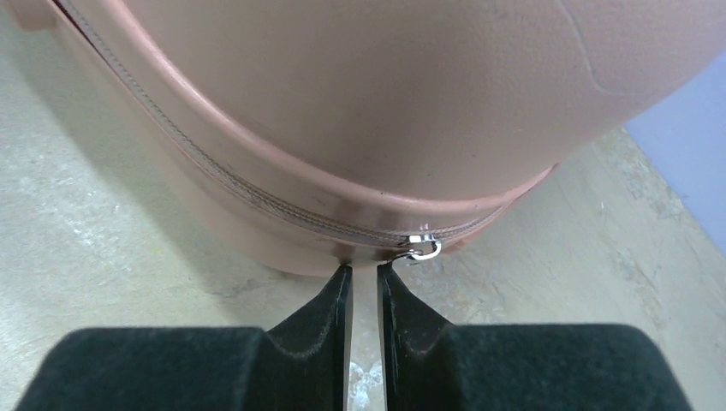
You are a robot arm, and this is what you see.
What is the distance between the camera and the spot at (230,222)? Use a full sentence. The camera is separated from the spot at (230,222) by 0.128 meters.
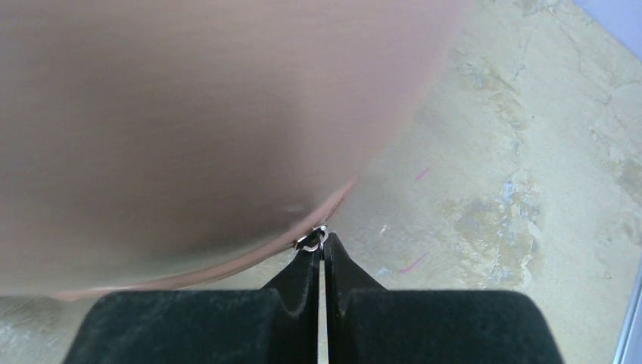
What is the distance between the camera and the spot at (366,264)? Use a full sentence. The camera is separated from the spot at (366,264) by 0.240 meters.
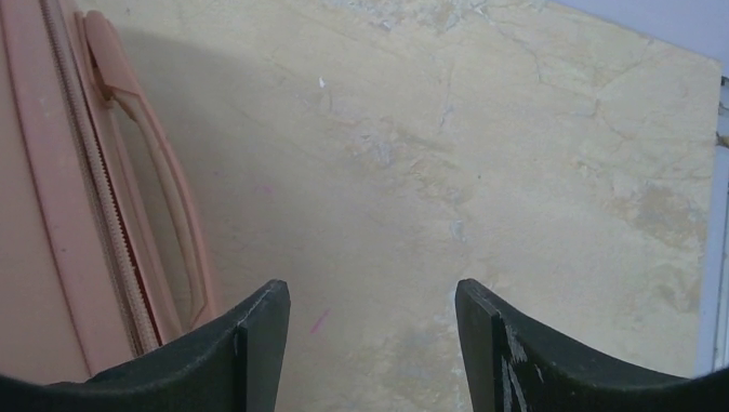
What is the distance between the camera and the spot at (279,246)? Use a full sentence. The camera is separated from the spot at (279,246) by 0.295 meters.
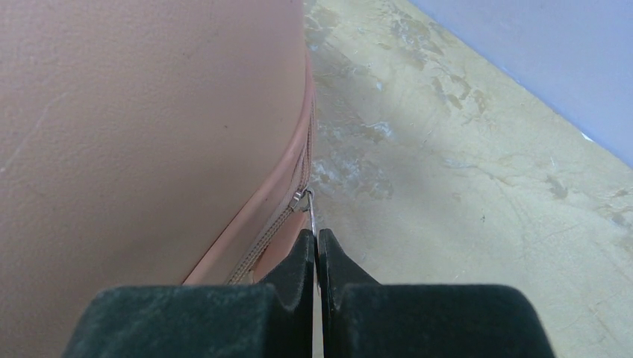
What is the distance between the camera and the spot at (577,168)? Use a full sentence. The camera is separated from the spot at (577,168) by 0.305 meters.
